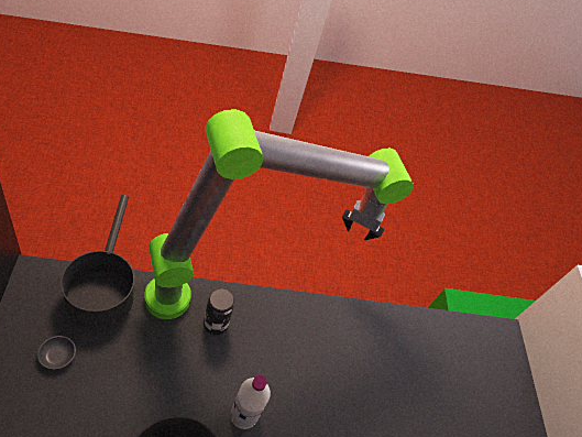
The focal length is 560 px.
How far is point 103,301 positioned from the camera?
1.44 metres

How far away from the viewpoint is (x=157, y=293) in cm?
140.8

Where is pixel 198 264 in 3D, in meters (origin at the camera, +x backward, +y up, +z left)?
(-2.626, -0.217, 0.434)

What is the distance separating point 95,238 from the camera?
102.04 inches

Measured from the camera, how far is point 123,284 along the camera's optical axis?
148.0 centimetres

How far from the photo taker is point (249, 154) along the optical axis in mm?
1023

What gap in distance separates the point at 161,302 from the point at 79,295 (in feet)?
0.69

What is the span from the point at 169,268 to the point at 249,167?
0.36 meters

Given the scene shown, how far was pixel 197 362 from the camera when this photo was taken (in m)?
1.40

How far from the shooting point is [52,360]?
1.33m

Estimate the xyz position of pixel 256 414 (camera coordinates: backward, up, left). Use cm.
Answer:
(-125.2, -43.8, 7.6)

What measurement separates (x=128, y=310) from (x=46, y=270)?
0.24m

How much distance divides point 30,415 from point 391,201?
3.101ft

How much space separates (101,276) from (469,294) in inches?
56.66

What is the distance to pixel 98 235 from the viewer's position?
8.549ft

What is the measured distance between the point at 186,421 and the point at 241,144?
62.5 cm

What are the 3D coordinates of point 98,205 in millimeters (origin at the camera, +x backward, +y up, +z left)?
(-2702, 64, 928)

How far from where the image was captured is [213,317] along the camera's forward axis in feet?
4.51
